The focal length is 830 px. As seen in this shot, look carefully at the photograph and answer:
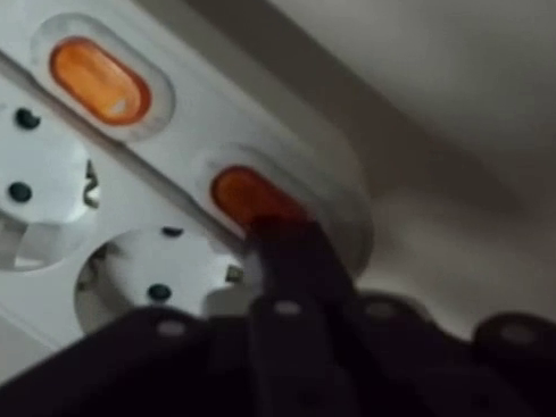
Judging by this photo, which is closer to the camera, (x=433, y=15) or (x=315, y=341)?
(x=315, y=341)

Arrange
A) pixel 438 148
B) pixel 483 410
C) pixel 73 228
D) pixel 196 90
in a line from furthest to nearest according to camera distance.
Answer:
pixel 438 148
pixel 73 228
pixel 196 90
pixel 483 410

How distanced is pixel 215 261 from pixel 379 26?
0.215ft

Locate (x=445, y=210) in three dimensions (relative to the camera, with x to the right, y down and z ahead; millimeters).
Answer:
(41, 0, 219)

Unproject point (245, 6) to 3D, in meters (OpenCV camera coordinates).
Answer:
(-0.008, -0.046, 0.189)

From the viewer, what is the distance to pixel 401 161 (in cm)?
21.1

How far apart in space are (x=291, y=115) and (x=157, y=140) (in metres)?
0.028

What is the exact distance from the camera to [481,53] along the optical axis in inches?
7.86

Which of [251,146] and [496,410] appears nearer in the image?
[496,410]

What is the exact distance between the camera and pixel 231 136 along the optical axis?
6.70 inches

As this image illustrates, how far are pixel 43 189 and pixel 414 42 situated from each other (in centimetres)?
9.1

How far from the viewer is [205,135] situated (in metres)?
0.170

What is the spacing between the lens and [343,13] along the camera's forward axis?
19.3 cm

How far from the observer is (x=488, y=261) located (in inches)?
8.93

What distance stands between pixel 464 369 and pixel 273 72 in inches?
4.06

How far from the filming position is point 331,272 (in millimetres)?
148

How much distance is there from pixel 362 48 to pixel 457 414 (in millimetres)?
113

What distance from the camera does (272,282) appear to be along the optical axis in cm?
14.5

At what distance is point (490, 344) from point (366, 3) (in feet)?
0.305

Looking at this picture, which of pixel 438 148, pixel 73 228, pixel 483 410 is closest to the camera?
pixel 483 410

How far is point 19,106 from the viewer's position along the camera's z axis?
6.86 inches

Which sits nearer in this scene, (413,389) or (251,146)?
(413,389)

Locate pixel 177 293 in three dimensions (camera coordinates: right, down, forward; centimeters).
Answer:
(-2.4, 2.1, 20.1)
